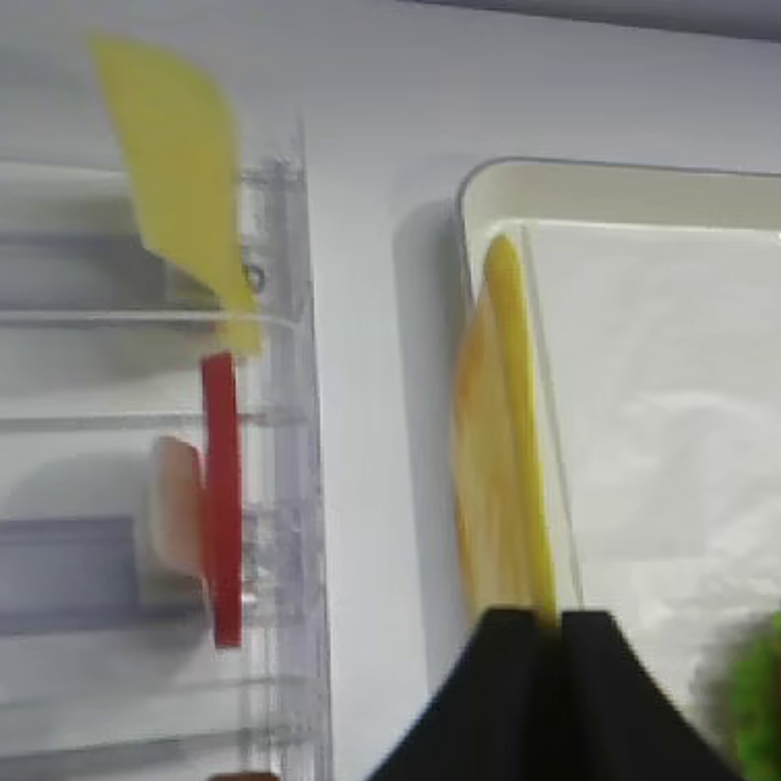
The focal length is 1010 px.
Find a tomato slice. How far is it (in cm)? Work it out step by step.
Position in the image: (217, 498)
Edge pixels: (222, 354), (222, 645)
Size in the image = 645 - 354 = 291 px
Physical size ~ 7.8 cm
Distance = focal length * physical size / size in the image = 1010 * 7.8 / 291 = 27.1 cm
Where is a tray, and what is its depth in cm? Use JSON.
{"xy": [705, 178], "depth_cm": 41.4}
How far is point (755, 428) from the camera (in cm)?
39.2
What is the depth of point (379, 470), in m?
0.347
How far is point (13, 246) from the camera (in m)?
0.352
